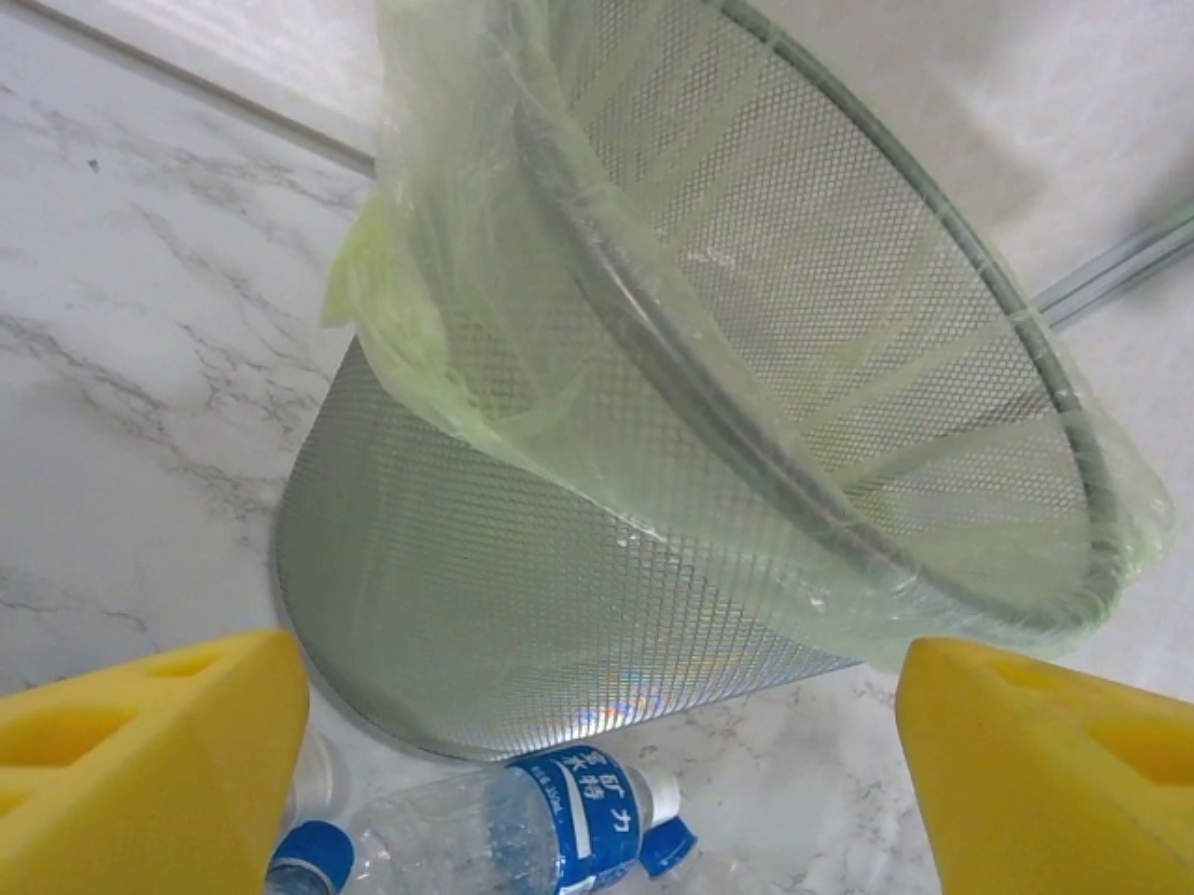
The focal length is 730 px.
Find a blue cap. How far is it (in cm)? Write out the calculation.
Location: (668, 843)
Edge pixels: (640, 863), (688, 831)
Span in the image = √((688 − 640)² + (863 − 831)²) = 58 px
Real span ≈ 3.0 cm
Distance from the camera = focal length × real span ÷ span in the image = 730 × 3.0 ÷ 58 = 37.8 cm
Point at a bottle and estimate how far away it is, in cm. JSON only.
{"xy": [553, 821], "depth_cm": 31.1}
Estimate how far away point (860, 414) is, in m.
0.354
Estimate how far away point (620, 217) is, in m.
0.141
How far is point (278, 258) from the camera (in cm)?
45.3
